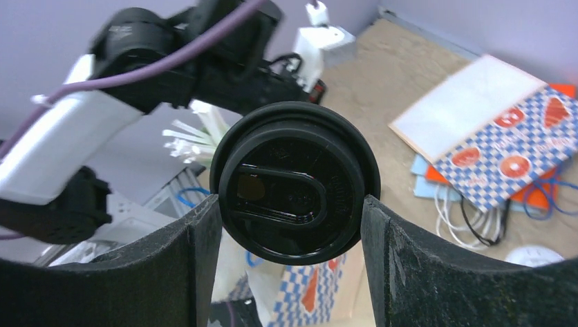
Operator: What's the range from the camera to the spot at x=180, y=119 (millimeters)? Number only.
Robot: 772
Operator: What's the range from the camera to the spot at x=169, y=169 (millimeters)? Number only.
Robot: 856
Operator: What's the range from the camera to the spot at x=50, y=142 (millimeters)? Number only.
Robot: 294
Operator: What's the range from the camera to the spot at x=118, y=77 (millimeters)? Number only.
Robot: 254
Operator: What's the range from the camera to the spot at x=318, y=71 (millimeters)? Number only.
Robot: 330
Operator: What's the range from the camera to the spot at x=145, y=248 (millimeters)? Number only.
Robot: 80
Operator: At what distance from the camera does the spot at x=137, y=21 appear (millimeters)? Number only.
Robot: 260
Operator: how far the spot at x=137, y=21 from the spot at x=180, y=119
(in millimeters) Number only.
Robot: 532
